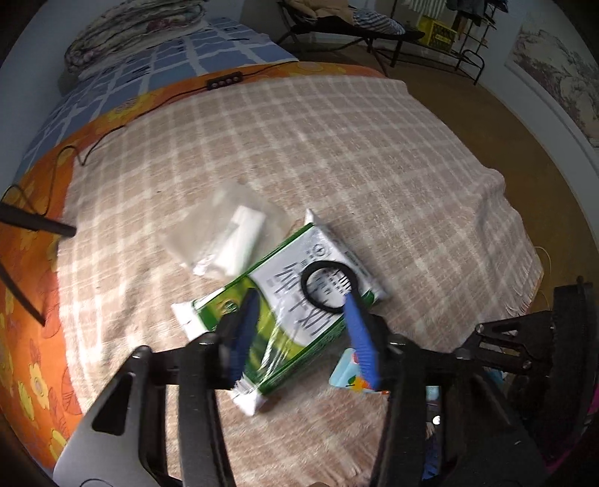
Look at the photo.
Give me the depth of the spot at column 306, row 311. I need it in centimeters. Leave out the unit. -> 14.7
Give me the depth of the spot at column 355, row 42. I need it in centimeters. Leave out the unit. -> 111.2
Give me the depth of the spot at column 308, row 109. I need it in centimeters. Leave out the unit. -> 29.9
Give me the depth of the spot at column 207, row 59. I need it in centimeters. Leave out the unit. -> 45.2
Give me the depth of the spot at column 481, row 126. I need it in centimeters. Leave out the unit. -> 107.8
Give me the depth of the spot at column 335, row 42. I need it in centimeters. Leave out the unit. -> 136.4
